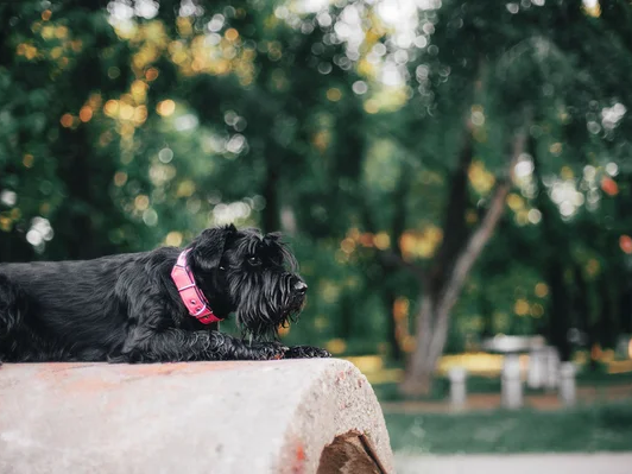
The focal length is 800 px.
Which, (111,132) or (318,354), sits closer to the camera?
(318,354)

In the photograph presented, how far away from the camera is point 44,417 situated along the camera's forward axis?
12.3 ft

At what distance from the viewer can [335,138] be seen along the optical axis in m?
18.6

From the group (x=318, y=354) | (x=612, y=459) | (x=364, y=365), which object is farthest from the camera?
(x=364, y=365)

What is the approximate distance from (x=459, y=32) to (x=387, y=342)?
25.8m

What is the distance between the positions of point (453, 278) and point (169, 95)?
7.96 metres

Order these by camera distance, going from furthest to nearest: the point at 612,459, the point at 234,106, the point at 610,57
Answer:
the point at 234,106 → the point at 610,57 → the point at 612,459

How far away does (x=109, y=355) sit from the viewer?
4858mm

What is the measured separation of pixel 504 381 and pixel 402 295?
9133mm

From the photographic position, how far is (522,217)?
80.6 ft

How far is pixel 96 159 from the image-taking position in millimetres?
14385

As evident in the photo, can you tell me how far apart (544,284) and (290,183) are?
1560 centimetres

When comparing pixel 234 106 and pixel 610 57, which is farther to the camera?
pixel 234 106

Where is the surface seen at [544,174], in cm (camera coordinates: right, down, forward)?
(581, -160, 2032)

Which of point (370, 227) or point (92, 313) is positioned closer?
point (92, 313)

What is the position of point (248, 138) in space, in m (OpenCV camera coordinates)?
(-1.46, -2.14, 17.37)

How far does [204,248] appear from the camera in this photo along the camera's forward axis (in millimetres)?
5011

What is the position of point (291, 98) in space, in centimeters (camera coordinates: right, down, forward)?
(-54, -306, 1759)

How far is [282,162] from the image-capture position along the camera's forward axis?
17.7 m

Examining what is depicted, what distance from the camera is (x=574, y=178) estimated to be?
17.7 meters

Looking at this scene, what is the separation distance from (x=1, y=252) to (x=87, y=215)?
6.31 ft

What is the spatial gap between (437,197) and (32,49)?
14740 millimetres

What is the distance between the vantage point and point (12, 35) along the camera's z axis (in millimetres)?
10346
